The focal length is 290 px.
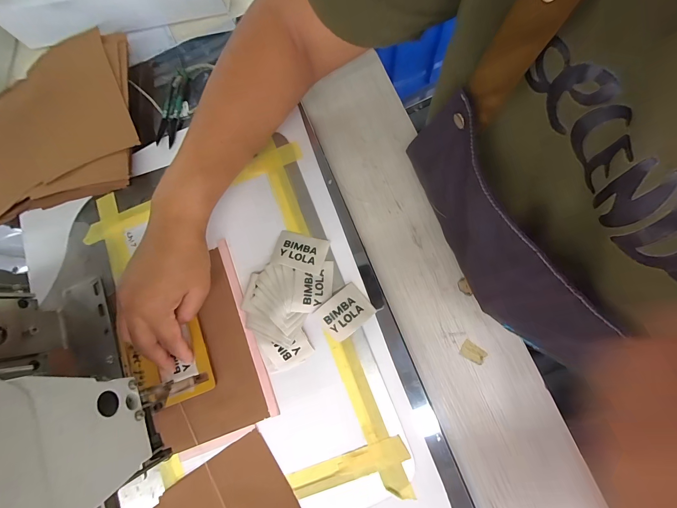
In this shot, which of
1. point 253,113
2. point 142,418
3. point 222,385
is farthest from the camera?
point 222,385

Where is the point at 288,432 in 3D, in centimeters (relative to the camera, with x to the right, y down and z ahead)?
(-5.1, 18.0, 29.5)

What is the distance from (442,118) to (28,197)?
0.471 m

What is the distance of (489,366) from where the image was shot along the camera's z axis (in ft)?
0.997

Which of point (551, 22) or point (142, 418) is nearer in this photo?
point (551, 22)

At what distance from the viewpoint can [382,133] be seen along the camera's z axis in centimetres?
35.7

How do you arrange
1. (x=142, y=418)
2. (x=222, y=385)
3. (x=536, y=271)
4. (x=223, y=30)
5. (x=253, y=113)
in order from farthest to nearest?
(x=223, y=30), (x=222, y=385), (x=253, y=113), (x=142, y=418), (x=536, y=271)

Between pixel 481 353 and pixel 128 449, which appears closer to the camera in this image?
pixel 128 449

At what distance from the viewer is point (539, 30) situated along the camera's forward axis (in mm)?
169

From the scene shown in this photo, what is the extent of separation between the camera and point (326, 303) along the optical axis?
300 mm

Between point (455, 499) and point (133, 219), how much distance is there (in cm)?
45.6

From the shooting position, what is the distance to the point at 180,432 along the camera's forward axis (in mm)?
306

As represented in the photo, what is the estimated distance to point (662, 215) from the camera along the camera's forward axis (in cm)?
14.6

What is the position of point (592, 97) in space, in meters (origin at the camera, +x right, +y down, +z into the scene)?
(0.143, -0.088, 0.165)

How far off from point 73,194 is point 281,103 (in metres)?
0.278

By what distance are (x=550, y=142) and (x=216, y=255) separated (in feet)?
1.061

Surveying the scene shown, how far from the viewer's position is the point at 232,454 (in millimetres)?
297

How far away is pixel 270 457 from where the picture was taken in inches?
11.62

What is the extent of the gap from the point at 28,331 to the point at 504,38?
475 mm

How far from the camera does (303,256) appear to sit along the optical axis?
314mm

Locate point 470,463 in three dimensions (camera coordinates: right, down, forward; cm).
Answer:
(12.8, 20.4, 28.3)

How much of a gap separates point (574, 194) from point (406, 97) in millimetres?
537
